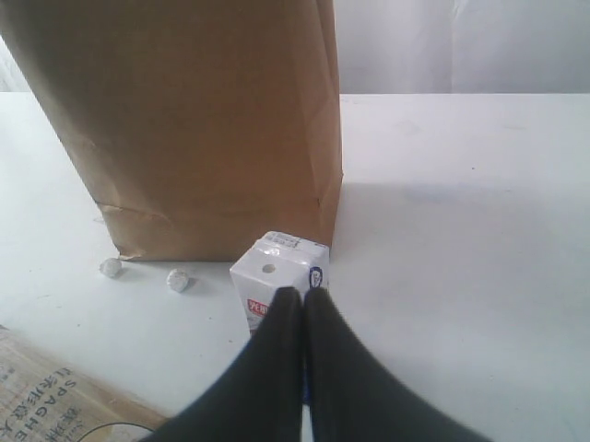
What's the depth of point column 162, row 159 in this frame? 334 millimeters.
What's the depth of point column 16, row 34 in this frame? 280 millimeters.
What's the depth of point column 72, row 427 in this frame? 278 millimeters.
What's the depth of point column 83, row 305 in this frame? 388 millimeters.
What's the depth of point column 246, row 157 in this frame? 323 millimeters.
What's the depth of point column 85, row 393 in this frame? 302 millimeters.
